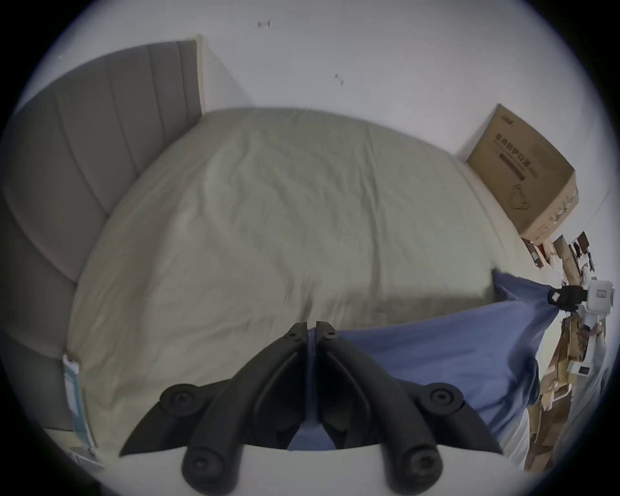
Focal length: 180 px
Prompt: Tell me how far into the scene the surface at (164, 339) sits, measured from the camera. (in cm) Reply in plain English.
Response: It's roughly 15.8 cm from the lens.

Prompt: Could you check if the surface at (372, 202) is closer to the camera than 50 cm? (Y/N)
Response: Y

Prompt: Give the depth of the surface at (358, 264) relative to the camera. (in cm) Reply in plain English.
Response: I'd estimate 25.8 cm.

